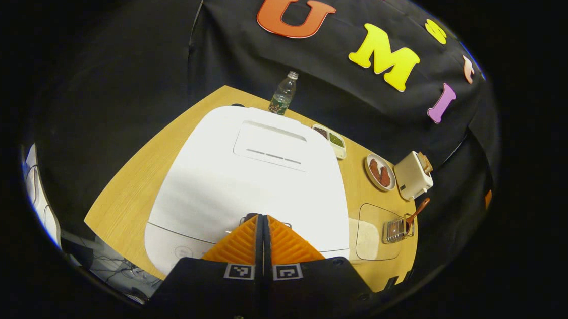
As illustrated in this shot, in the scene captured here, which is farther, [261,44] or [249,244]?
[261,44]

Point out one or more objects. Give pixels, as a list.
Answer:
- rice cooker (248, 182)

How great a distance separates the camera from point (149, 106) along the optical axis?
0.508 m

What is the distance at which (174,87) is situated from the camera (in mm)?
568

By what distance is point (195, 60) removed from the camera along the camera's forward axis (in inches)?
21.21

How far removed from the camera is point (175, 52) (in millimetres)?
419

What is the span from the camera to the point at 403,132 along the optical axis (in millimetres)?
700

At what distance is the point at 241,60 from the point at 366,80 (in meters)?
0.556

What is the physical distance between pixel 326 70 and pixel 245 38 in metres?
0.377

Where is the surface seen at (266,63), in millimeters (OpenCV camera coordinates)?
(-62, -455, 561)

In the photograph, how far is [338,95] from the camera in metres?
0.641

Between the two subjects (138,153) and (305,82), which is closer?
(138,153)

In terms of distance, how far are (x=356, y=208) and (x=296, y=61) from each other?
647 millimetres

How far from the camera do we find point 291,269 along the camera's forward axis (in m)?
0.066

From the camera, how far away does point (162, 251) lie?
0.299 feet

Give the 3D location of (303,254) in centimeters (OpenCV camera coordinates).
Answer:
(1.5, 7.1, 8.8)

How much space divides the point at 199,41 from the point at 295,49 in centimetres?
44.1

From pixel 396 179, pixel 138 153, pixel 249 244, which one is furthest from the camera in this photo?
pixel 396 179
